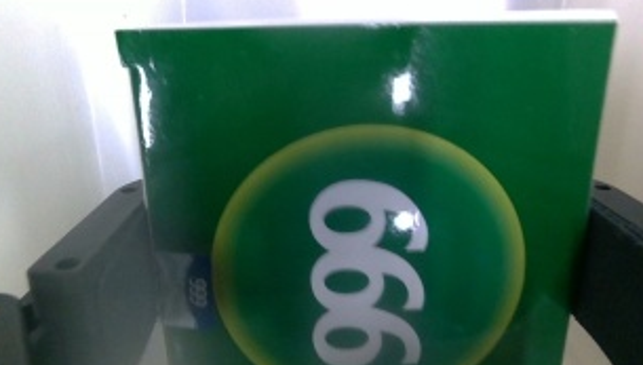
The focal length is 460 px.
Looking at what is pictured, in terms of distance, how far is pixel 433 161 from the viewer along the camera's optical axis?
0.229ft

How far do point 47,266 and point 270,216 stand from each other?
0.033 metres

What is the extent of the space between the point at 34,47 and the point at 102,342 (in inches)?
4.96

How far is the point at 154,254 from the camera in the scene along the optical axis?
7.8 cm

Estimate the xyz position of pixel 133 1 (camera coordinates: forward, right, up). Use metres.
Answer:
(0.145, -0.061, 0.059)

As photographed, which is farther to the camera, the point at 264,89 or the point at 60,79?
the point at 60,79

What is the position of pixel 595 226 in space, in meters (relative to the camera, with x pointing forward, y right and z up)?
(0.079, 0.047, -0.008)

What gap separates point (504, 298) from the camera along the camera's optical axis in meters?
0.077

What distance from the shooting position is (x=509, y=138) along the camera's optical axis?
0.069 metres

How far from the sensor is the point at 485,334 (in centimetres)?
7.9

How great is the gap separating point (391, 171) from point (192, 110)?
0.103 ft

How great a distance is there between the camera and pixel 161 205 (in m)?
0.075

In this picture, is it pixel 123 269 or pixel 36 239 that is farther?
pixel 36 239

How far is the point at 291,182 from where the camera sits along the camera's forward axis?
2.80 inches

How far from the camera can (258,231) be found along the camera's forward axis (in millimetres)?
74
